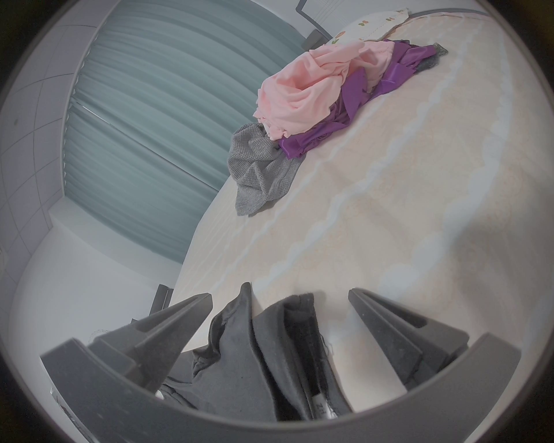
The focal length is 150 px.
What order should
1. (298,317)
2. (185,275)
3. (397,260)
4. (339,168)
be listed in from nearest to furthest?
(397,260) < (298,317) < (339,168) < (185,275)

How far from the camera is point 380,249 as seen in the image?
82mm

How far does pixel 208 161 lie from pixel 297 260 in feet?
4.71

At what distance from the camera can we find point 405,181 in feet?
0.28

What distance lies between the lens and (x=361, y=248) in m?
0.09

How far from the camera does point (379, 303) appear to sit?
0.06 meters

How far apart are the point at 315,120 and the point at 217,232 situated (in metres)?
0.42

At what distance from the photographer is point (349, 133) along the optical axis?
0.537ft

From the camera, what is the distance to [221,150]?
47.88 inches

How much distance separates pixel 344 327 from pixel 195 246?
860 millimetres

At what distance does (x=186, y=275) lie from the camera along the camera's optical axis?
61.6 centimetres

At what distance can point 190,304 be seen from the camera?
0.07 meters

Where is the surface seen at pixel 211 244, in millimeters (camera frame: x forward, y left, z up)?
(453, 206, -73)

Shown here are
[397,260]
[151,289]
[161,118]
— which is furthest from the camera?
[151,289]

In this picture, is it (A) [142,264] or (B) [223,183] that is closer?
(B) [223,183]

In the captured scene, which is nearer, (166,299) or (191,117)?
(191,117)

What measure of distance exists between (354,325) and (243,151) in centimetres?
26.1

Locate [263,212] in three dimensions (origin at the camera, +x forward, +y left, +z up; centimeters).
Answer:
(25.1, 2.3, 1.5)

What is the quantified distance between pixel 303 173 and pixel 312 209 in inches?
3.00

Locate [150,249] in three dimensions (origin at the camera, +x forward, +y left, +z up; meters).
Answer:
(1.939, 2.014, -0.444)

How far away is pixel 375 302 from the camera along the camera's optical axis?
0.06 m

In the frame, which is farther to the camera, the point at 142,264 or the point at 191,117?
the point at 142,264

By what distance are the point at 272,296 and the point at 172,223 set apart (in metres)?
2.05
